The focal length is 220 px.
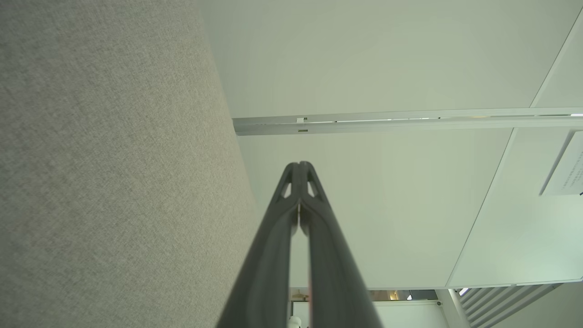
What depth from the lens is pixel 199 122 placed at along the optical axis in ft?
0.893

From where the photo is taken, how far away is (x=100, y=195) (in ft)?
0.475

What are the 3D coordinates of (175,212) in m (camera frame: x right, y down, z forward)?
(-0.115, 0.055, 0.219)

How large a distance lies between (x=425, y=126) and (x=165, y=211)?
2.487ft

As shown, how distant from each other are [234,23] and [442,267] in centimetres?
141.5

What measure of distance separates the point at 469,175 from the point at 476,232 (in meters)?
0.326

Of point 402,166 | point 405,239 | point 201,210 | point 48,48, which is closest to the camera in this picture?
point 48,48

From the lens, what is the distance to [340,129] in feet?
2.489

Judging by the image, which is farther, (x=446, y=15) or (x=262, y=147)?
(x=262, y=147)

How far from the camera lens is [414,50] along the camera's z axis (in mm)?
596

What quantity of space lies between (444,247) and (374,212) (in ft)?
1.364

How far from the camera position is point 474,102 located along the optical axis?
2.136 ft

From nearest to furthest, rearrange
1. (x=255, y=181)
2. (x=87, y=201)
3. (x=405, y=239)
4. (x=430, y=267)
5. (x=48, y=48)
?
1. (x=48, y=48)
2. (x=87, y=201)
3. (x=255, y=181)
4. (x=405, y=239)
5. (x=430, y=267)

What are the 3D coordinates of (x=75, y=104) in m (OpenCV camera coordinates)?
(-0.130, -0.032, 0.129)

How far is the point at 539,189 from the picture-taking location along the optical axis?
2.593 feet

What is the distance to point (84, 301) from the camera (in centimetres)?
13.3

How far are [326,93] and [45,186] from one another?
66.6cm

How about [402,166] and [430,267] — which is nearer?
[402,166]

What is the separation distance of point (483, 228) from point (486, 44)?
0.768 metres

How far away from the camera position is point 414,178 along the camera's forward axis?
837 millimetres

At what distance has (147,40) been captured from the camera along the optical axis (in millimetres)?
187

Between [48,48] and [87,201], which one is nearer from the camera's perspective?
[48,48]

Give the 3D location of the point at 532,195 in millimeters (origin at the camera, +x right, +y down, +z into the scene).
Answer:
(928, 150, 810)
